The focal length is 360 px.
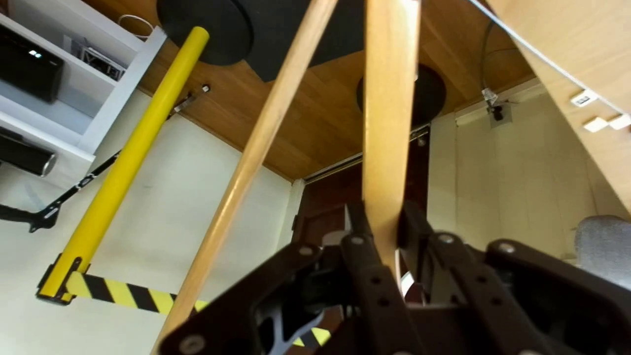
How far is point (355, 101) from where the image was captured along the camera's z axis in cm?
154.0

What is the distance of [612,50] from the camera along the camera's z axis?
14.25 inches

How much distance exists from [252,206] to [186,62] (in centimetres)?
92.7

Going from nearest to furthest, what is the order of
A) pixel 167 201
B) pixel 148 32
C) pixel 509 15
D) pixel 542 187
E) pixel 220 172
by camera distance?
pixel 509 15
pixel 542 187
pixel 148 32
pixel 167 201
pixel 220 172

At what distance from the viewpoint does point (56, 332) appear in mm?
1281

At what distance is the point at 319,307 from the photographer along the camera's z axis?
4.83 inches

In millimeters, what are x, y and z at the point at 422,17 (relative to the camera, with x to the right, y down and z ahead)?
(327, -508, 1134)

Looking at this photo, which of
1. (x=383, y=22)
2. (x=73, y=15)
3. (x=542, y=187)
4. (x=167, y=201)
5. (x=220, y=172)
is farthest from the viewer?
(x=220, y=172)

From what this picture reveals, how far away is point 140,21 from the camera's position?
4.483 feet

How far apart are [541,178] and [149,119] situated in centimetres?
115.1

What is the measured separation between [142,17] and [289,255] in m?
1.53

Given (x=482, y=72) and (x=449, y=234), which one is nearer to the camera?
(x=449, y=234)

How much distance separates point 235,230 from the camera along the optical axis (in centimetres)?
183.1

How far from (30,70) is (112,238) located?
673mm

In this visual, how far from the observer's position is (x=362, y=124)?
65.13 inches

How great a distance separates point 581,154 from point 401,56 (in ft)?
3.73

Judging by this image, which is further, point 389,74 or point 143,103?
point 143,103

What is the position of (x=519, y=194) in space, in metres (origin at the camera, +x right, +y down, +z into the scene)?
(0.611, 0.044, 1.100)

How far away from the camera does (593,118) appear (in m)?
0.43

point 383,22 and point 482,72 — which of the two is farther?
point 482,72

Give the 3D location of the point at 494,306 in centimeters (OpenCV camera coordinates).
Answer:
(4.2, 3.0, 8.6)

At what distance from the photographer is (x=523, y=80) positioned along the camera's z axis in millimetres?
1257

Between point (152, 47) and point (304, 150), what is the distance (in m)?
0.87
